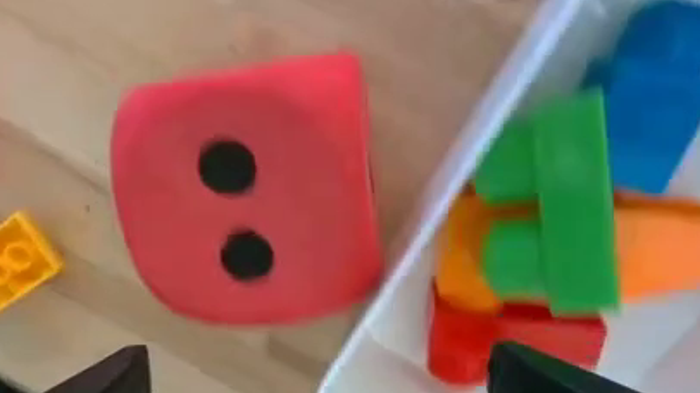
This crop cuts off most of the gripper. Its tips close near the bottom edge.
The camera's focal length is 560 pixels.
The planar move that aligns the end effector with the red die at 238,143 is 0.023 metres left and 0.036 metres up.
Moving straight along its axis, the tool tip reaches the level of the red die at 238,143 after 0.068 metres.
